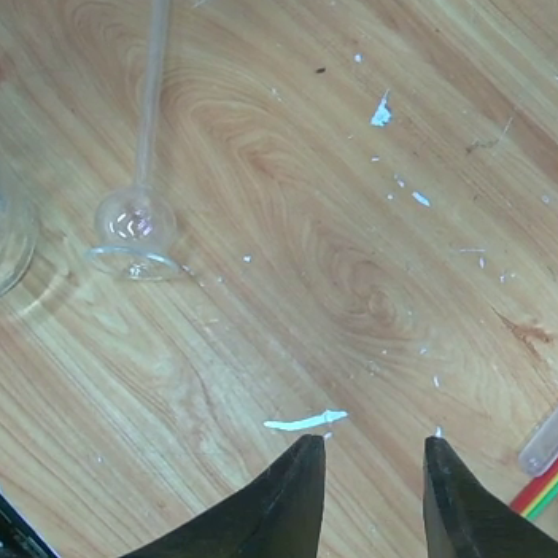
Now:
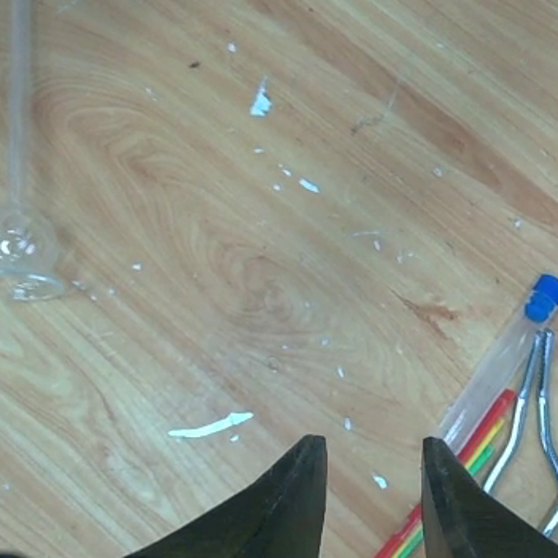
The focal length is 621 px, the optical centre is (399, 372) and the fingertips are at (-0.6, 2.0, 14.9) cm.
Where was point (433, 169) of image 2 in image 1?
[541, 195]
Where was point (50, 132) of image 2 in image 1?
[174, 120]
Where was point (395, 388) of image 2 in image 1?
[487, 403]
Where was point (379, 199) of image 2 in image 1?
[487, 218]
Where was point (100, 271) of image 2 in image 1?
[211, 258]
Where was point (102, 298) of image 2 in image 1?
[210, 285]
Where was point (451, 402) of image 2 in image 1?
[540, 422]
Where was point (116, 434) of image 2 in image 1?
[212, 419]
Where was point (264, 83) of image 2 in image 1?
[386, 95]
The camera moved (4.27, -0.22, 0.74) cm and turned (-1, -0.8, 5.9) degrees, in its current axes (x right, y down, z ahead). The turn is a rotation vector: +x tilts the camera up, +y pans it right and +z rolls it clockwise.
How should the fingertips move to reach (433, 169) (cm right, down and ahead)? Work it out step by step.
Match in image 1: (541, 195)
Lens distortion: small
Without the rotation = (541, 195) rotated by (1, 0.8, -5.9) degrees = (531, 168)
Shift in x = 531 - 433 = 98 px
Pixels from centre = 531 - 399 = 132 px
Depth = (focal length × move right - pixels from centre × move ahead) / shift = (621 × 4.27 - 132 × 0.74) / 98 = (2651.67 - 97.68) / 98 = 2553.99 / 98 = 26.1 cm
Right of the camera = (x - centre x) × depth / focal length = (433 - 399) × 26.1 / 621 = 1.4 cm
Down from the camera = (y - centre y) × depth / focal length = (169 - 372) × 26.1 / 621 = -8.5 cm
From the fingertips = (right, down, depth) - fingertips = (1.4, -8.5, 26.1) - (-0.6, 2.0, 14.9) = (2.0, -10.5, 11.2) cm
Would the fingertips close on that exact spot? no
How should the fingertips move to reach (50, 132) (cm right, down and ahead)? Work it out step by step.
Match in image 1: (174, 120)
Lens distortion: small
Without the rotation = (174, 120) rotated by (1, 0.8, -5.9) degrees = (157, 133)
Shift in x = 157 - 50 = 107 px
Pixels from centre = 157 - 399 = -242 px
Depth = (focal length × move right - pixels from centre × move ahead) / shift = (621 × 4.27 - (-242) × 0.74) / 107 = (2651.67 - (-179.08)) / 107 = 2830.75 / 107 = 26.5 cm
Right of the camera ≈ -15.2 cm
Down from the camera ≈ -10.4 cm
From the fingertips = (right, down, depth) - fingertips = (-15.2, -10.4, 26.5) - (-0.6, 2.0, 14.9) = (-14.6, -12.4, 11.6) cm
Would the fingertips close on that exact spot? no
